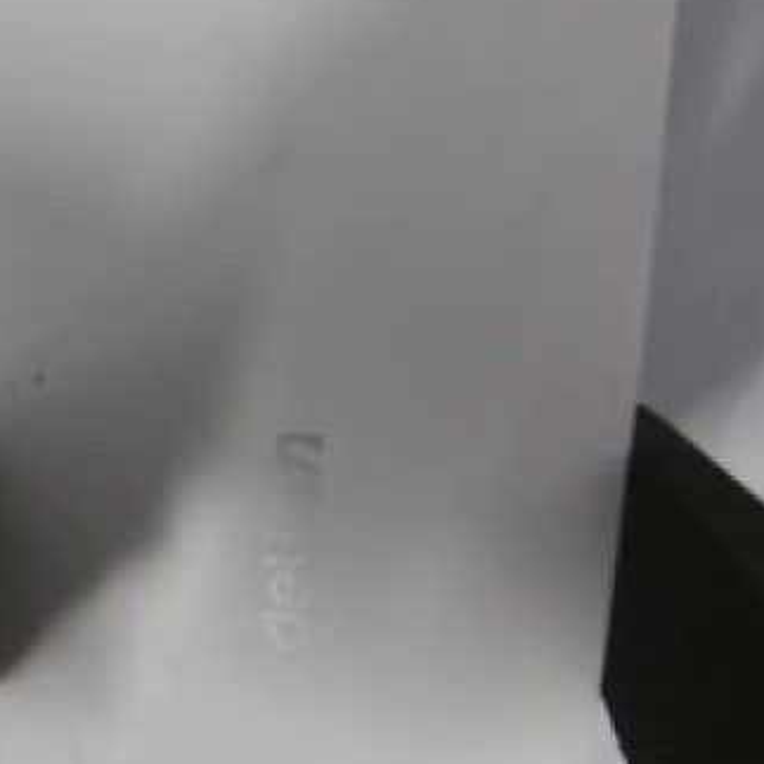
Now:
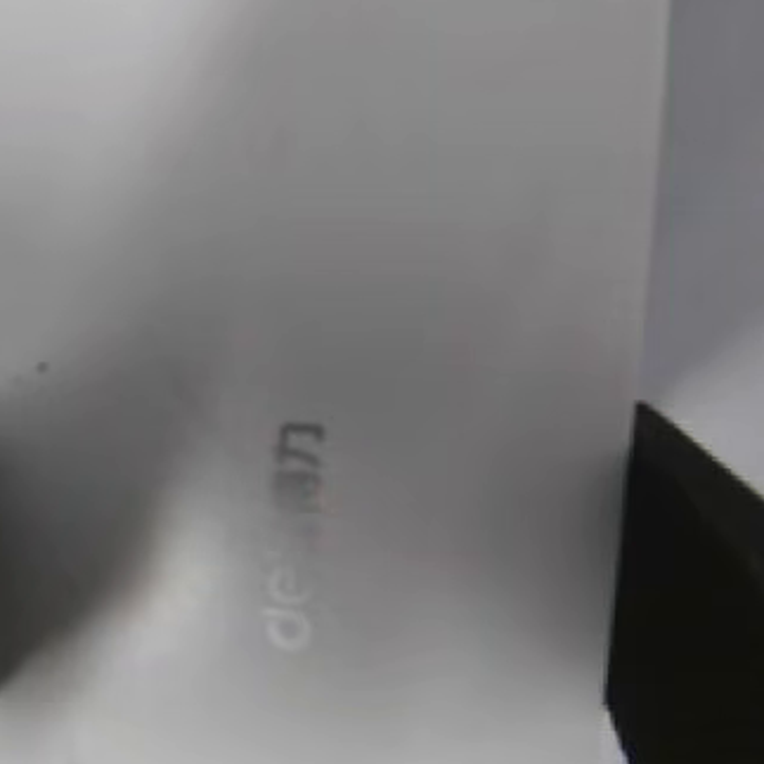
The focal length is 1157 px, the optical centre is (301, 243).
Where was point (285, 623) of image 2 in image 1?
moved
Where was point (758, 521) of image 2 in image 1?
on the gripper
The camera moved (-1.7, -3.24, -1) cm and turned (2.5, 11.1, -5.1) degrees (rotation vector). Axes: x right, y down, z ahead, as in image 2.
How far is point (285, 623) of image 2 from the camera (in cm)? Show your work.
In image 1: it moved, so can't triangulate
Depth by eye ≈ 11.0 cm
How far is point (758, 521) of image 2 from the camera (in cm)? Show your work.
In image 1: it moves with the camera, so can't triangulate
Depth by eye ≈ 9.4 cm
